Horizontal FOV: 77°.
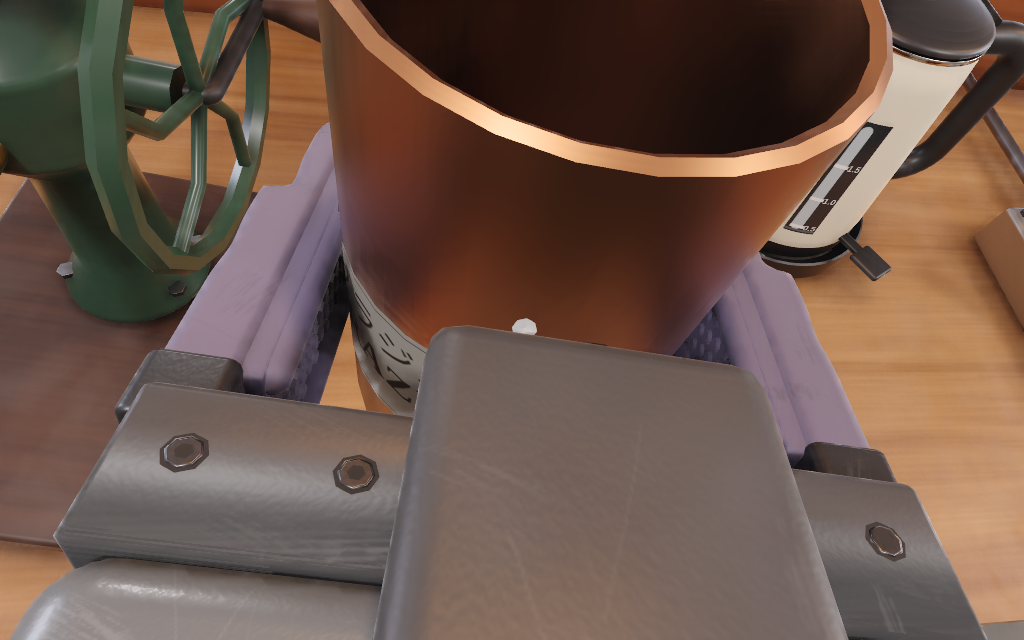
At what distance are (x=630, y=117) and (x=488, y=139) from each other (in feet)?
0.278

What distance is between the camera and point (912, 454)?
1.685 ft

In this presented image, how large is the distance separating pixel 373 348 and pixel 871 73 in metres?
0.091

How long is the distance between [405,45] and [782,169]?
2.99 inches

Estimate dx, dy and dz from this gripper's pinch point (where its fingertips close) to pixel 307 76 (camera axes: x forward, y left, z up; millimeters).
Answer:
(461, 200, 207)

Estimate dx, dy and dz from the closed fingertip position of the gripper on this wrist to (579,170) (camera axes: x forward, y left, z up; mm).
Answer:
(-93, -3, -13)

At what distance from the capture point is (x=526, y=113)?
0.146 metres

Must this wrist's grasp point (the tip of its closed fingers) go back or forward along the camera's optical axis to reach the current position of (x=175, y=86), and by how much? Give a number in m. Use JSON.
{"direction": "forward", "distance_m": 0.154}

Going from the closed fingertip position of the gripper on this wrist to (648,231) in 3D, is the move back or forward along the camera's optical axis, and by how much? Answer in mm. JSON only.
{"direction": "back", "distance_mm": 86}

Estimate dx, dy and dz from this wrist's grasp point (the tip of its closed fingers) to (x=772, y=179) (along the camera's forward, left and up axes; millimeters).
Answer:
(-88, -24, -13)

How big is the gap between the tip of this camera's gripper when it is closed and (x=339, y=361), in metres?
0.348

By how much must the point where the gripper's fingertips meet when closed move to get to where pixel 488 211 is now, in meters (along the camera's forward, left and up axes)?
(-0.085, 0.006, -0.016)

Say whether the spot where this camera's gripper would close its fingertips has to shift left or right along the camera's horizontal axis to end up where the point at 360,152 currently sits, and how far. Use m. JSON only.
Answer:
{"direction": "left", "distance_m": 0.023}

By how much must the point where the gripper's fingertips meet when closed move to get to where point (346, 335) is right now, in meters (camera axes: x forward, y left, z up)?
(0.329, 0.129, -0.039)

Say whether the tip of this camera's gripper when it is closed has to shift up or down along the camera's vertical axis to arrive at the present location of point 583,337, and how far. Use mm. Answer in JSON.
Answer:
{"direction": "down", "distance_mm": 30}

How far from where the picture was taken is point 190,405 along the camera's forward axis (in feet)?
0.233

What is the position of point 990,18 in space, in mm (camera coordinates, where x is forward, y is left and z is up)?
(446, -333, 210)

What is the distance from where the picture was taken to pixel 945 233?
65.2 cm

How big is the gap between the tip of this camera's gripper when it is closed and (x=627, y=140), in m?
0.029

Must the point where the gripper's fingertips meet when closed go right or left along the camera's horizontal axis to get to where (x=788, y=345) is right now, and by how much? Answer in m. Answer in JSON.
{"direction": "right", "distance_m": 0.045}
